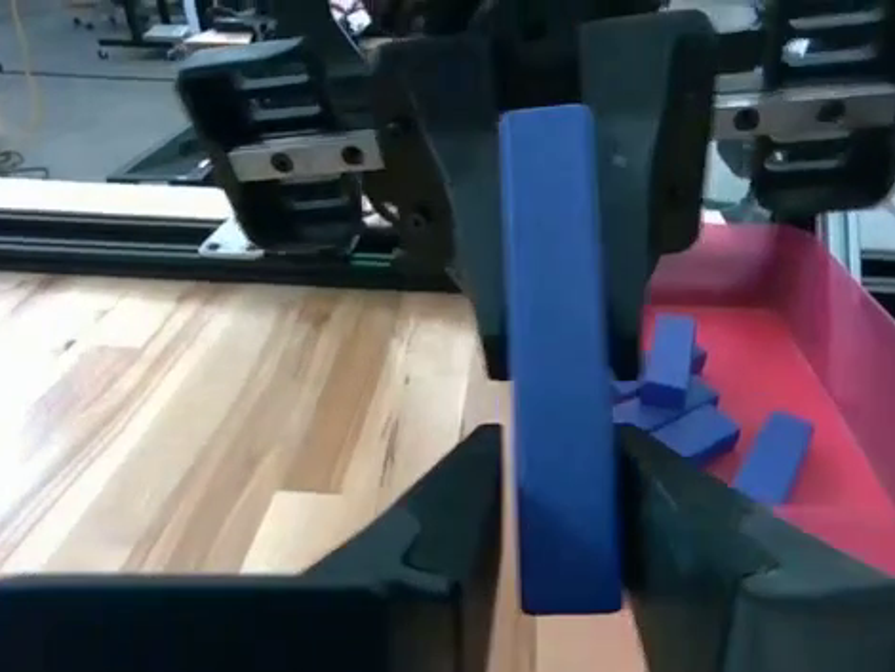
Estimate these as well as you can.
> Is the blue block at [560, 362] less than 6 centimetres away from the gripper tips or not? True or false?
true
